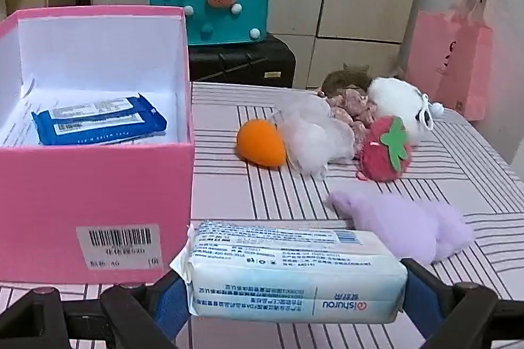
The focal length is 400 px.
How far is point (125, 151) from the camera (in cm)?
18.1
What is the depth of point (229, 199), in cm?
33.3
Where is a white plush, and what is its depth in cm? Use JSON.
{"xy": [401, 101], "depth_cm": 42.8}
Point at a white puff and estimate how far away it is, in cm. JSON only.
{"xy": [318, 141], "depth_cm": 36.7}
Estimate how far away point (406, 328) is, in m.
0.251
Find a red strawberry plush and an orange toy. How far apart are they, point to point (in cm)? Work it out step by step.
Red strawberry plush: pixel (386, 157), depth ≈ 38.0 cm
Orange toy: pixel (260, 143), depth ≈ 36.5 cm
Gap across the image ≈ 12.0 cm
Depth gap = 38.0 − 36.5 = 1.5 cm
Total distance = √(gap across the image² + depth gap²) = √(12.0² + 1.5²) = 12.1 cm
